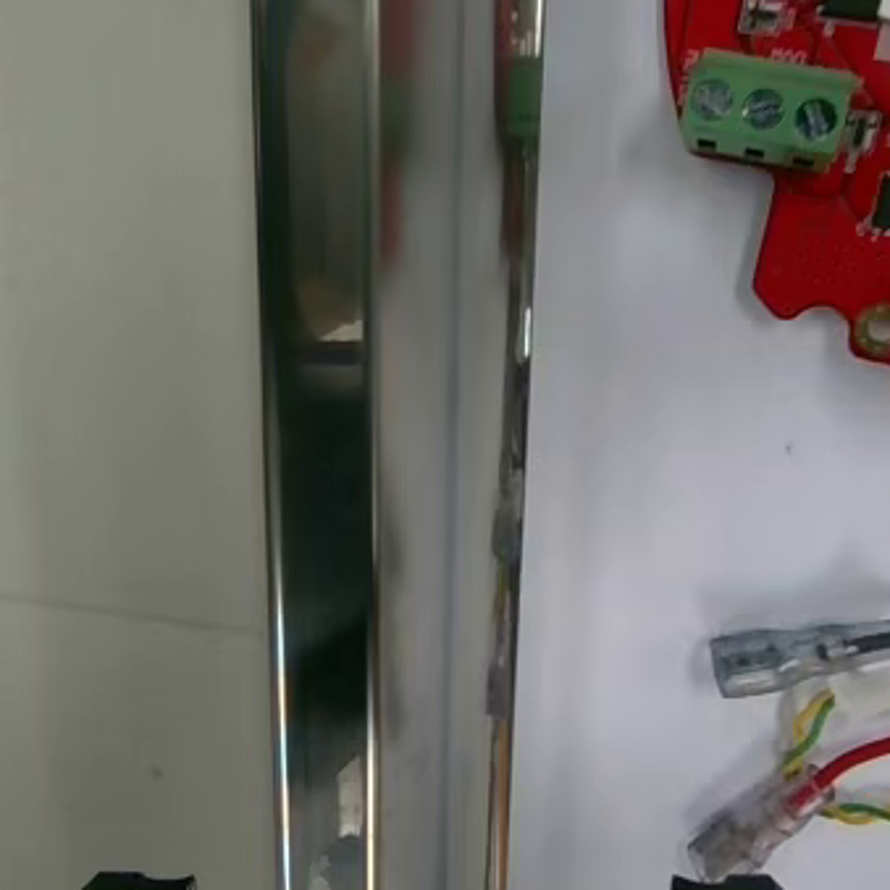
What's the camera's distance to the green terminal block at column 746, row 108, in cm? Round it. 10 centimetres
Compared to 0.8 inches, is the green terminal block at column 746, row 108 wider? No
